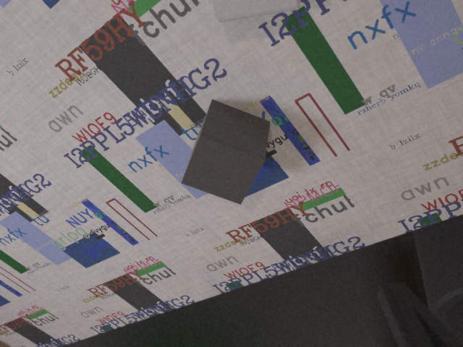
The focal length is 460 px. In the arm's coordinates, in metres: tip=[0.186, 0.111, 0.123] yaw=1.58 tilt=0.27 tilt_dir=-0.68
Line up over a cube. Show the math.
Cube: at (227, 152)
Spot straight below the gripper: (257, 4)
Gap right in the picture ~ -0.011 m
Gap up in the picture ~ -0.076 m
Picture right, in the arm's axes = (cos(yaw), sin(yaw)) = (cos(1.58), sin(1.58)) = (-0.009, 1.000)
Picture up, in the arm's axes = (-sin(yaw), cos(yaw)) = (-1.000, -0.009)
Move = gap right * picture right + gap up * picture up = -0.011 * (-0.009, 1.000) + (-0.076) * (-1.000, -0.009) = (0.076, -0.010) m
Target = tip + move = (0.186, 0.111) + (0.076, -0.010) = (0.262, 0.101) m
Length of the move = sqrt(0.076**2 + (-0.010)**2) = 0.077 m
Lined up before moving (within 0.02 m)? 0.077 >= 0.02, so no
